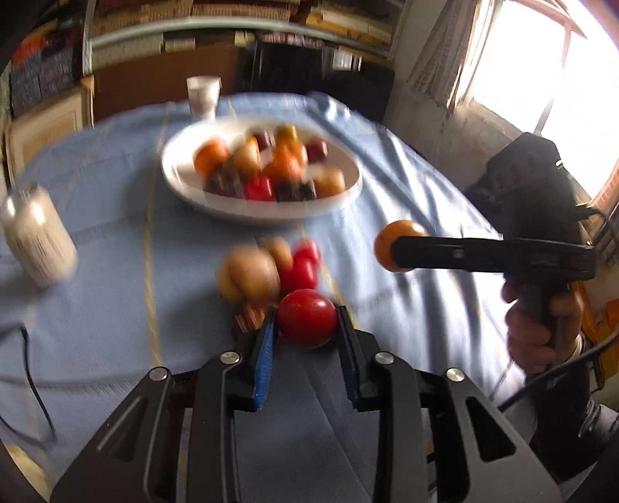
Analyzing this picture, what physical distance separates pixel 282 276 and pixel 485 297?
0.263m

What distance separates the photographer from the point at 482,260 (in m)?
0.105

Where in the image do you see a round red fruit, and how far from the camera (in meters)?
(306,317), 0.106 meters

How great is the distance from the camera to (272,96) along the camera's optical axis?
552mm

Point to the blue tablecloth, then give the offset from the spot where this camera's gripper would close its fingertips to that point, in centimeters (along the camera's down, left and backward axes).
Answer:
(108, 309), offset (1.1, 16.5, -1.4)

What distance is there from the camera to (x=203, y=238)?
213 millimetres

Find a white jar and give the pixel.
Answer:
(39, 236)

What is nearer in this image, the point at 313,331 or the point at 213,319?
the point at 313,331

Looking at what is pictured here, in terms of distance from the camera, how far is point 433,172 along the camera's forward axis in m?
0.421

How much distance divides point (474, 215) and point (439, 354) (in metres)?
0.310

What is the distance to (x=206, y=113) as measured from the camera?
403 mm

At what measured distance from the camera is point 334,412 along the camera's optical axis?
0.138 meters

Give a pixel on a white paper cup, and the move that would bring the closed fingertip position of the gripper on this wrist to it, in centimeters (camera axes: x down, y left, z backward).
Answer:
(201,96), offset (-35.1, 20.9, -23.5)

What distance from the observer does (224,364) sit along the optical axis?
0.239ft

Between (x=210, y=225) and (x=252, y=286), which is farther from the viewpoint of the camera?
(x=210, y=225)

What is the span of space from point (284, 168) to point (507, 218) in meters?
0.229

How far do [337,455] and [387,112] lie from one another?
1.885 meters

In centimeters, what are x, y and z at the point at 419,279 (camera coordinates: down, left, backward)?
(2.7, -12.3, -23.8)

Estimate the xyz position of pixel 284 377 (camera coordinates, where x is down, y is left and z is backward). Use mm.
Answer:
(85, 15, -150)

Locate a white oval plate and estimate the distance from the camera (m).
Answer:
(181, 170), 0.251 m

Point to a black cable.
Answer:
(35, 387)

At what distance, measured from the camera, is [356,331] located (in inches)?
3.89

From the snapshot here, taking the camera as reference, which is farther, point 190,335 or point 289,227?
point 289,227
